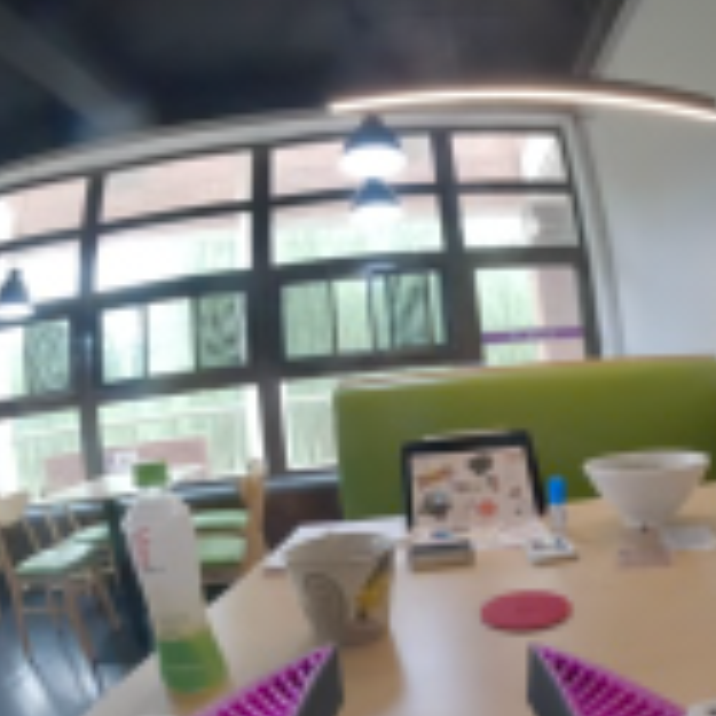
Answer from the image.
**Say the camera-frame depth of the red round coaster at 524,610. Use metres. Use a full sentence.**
The red round coaster at 524,610 lies at roughly 0.417 metres from the camera.

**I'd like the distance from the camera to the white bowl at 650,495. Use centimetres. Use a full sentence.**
The range from the camera to the white bowl at 650,495 is 57.7 centimetres.

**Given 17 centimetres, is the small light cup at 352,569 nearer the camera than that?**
No

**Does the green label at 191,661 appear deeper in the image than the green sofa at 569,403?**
No

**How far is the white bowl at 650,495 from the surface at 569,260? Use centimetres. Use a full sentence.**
The white bowl at 650,495 and the surface at 569,260 are 320.8 centimetres apart.

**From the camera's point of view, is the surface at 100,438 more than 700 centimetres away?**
No

